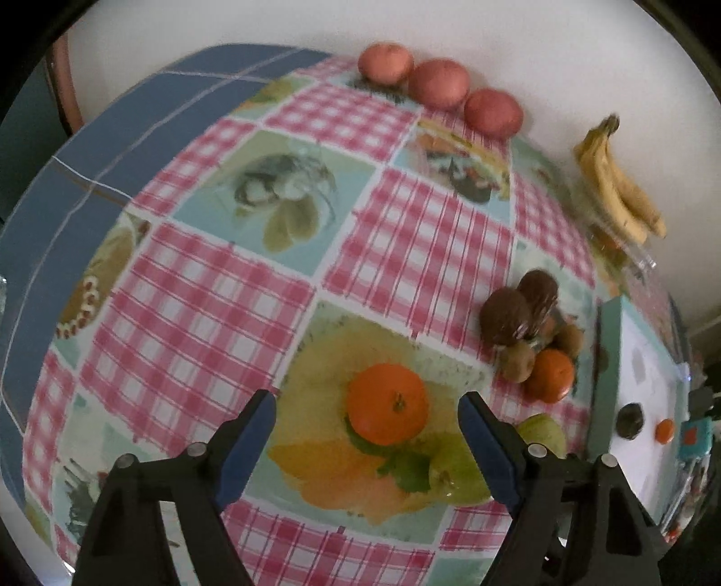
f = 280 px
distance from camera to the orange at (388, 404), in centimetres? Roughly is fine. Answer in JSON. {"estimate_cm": 11}
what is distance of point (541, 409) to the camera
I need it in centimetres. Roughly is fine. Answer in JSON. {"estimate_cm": 16}
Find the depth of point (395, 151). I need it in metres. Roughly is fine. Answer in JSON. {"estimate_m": 0.21}
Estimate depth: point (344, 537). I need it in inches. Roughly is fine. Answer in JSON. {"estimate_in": 4}
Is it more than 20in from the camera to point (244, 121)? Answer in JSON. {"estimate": false}
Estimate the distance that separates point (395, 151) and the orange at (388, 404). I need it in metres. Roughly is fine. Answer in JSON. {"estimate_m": 0.20}
